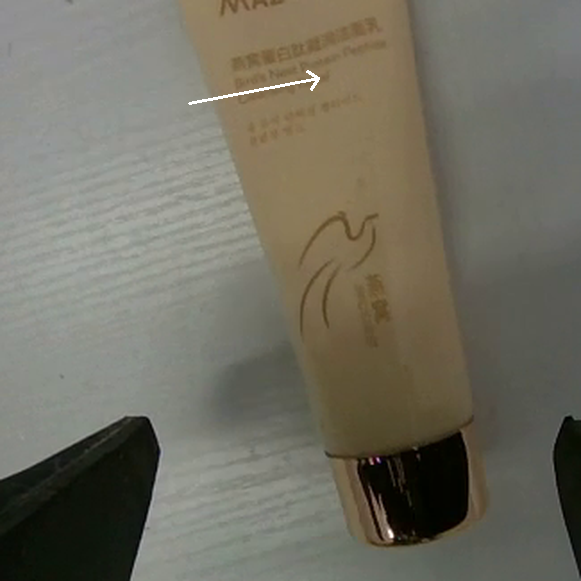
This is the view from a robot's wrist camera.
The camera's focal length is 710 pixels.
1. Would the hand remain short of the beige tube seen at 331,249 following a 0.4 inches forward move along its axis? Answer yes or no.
yes
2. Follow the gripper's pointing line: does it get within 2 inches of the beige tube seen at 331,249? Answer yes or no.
yes
